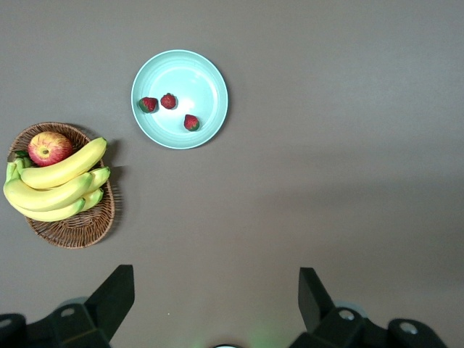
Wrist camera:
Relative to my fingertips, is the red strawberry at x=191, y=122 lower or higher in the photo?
higher

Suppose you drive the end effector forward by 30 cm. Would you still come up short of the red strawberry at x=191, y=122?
yes

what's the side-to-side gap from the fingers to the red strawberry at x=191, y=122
left by 7.8 cm

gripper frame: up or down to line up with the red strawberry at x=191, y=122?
up

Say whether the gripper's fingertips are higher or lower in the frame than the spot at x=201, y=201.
lower

